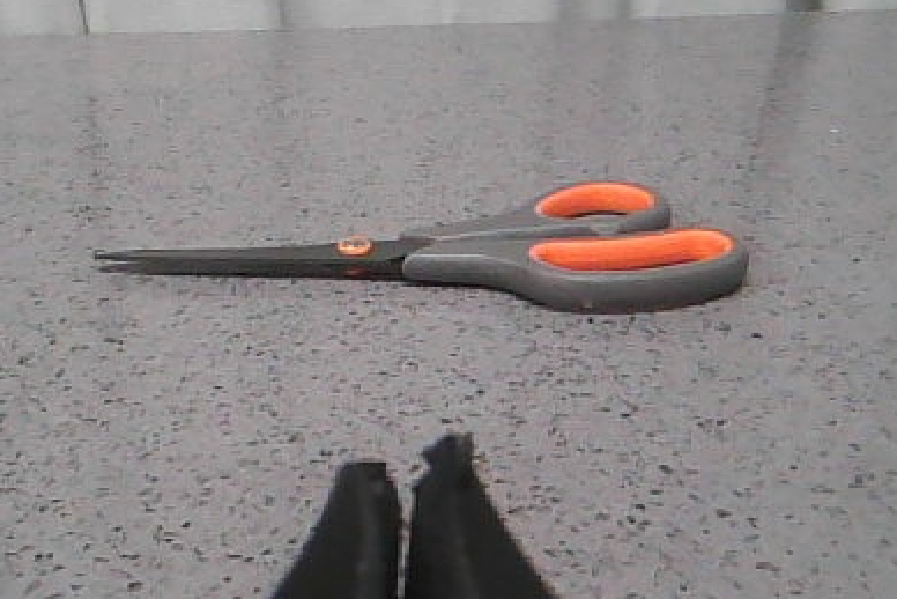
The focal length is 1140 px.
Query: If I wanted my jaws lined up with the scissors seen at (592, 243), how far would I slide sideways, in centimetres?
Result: Right 6.0 cm.
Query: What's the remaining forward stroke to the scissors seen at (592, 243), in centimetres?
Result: 22.3 cm.
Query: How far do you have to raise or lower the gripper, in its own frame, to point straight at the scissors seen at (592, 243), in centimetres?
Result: Down 5.6 cm.
